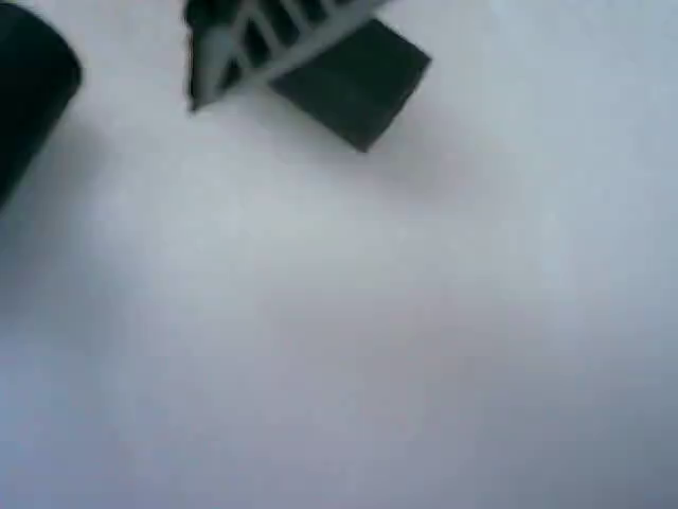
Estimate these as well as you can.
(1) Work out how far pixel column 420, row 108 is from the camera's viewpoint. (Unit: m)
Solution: 0.155 m
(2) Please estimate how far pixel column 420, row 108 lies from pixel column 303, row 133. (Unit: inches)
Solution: 1.5 in
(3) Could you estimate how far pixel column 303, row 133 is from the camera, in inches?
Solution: 6.3 in
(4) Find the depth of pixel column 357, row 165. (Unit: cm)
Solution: 16.2 cm
